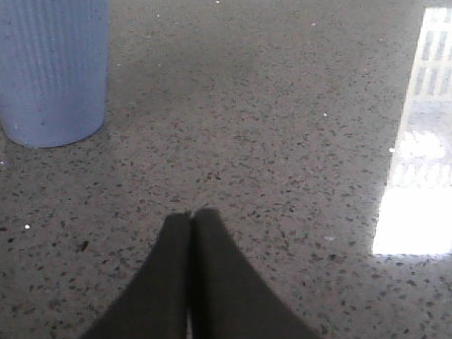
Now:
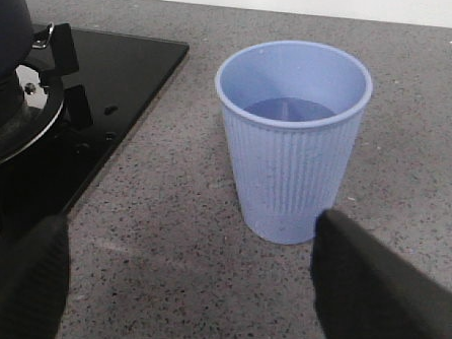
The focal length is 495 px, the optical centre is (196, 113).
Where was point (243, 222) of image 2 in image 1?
[5, 137]
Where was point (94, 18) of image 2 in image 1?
out of view
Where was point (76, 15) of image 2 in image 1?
out of view
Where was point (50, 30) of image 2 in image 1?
out of view
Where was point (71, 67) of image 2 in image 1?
out of view
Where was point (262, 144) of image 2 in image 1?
out of view
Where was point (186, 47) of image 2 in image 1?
out of view
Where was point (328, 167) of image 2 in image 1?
[75, 19]
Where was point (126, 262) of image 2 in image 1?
out of view
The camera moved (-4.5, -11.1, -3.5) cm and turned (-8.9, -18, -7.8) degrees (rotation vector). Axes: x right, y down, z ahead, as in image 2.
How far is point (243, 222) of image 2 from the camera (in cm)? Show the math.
Match in image 1: (5, 137)
Lens distortion: small
Without the rotation = (5, 137) rotated by (8.9, 18, 7.8) degrees = (172, 46)
Parallax in y = 46 − 222 = -176 px
Pixels from centre = 46 − 113 = -67 px
Depth = (focal length × move down − pixels from centre × move ahead) / parallax = (495 × (-11.1) − (-67) × (-3.5)) / (-176) = (-5494.5 − 234.5) / (-176) = -5729 / (-176) = 32.6 cm
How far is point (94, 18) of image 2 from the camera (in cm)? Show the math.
Match in image 1: out of view, so can't triangulate
Depth ≈ 58.3 cm
